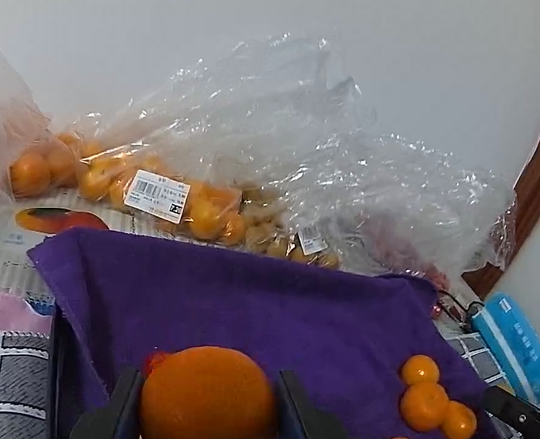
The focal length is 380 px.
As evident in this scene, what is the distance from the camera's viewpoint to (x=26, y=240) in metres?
0.24

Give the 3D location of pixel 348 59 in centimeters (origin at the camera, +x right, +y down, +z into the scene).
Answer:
(10.1, -19.8, 42.8)

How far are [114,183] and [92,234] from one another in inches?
4.49

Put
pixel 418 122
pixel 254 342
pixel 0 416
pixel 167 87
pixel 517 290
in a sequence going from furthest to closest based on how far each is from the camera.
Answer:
pixel 517 290 > pixel 418 122 > pixel 167 87 > pixel 254 342 > pixel 0 416

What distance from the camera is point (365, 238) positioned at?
400mm

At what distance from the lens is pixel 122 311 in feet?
0.73

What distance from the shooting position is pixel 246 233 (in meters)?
0.37

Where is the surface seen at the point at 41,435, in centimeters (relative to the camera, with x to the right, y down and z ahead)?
(-10.6, 9.9, 13.1)

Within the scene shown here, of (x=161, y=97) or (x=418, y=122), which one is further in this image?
(x=418, y=122)

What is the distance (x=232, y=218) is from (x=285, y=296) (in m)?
0.10

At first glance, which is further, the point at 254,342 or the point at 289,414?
the point at 254,342

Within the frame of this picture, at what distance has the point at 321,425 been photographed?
0.08 metres

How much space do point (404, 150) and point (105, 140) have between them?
28.8 centimetres

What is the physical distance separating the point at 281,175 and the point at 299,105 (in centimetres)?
8.0

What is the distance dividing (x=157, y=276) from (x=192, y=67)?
196mm

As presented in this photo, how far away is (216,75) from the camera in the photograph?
12.99 inches

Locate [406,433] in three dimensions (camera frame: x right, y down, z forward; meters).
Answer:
(0.111, 0.155, 0.241)

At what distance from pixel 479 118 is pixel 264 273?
46.7 centimetres

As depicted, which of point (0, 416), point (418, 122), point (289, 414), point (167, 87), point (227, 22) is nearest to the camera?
point (289, 414)

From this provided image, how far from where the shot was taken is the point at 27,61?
31.3cm

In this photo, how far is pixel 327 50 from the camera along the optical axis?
1.030ft

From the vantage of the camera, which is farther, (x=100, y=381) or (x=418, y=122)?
(x=418, y=122)

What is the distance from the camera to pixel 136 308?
0.23 meters
